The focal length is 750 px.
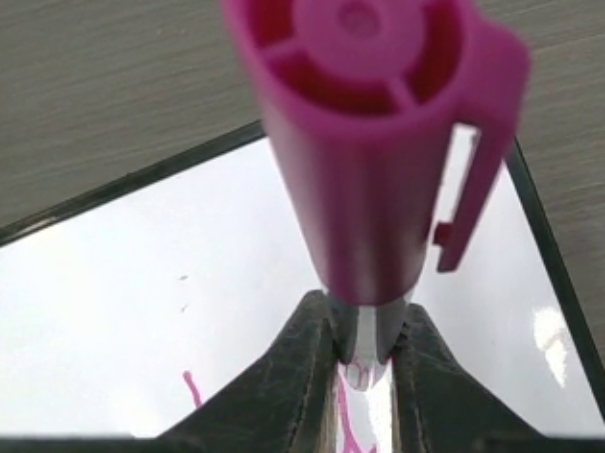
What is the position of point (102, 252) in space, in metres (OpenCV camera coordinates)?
(-0.064, 0.008, 0.250)

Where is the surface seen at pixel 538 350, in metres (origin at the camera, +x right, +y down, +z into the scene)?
(0.072, 0.038, 0.225)

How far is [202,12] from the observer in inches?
21.44

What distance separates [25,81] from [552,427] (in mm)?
486

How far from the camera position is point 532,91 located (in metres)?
0.418

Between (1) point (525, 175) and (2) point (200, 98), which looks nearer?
(1) point (525, 175)

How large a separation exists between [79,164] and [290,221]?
328 mm

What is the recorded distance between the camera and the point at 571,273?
36.6 centimetres

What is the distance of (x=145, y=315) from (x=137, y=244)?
23 millimetres

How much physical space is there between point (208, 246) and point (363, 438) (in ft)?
0.257

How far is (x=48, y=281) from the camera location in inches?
10.06

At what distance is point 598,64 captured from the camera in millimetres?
409

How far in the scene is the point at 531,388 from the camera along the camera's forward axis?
22.7 cm

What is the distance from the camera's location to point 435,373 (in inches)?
3.97

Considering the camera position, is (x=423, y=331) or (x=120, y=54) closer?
(x=423, y=331)

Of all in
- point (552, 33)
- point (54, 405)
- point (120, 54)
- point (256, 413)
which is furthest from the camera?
point (120, 54)

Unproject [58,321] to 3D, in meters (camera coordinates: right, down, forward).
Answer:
(-0.080, 0.031, 0.256)

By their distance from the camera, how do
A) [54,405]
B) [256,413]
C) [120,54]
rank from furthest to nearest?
[120,54] → [54,405] → [256,413]

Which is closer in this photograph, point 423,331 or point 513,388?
point 423,331

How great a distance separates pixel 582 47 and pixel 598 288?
147mm

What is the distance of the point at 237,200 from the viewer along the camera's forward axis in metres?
0.239

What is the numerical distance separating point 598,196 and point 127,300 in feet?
0.813

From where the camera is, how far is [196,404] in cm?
24.9
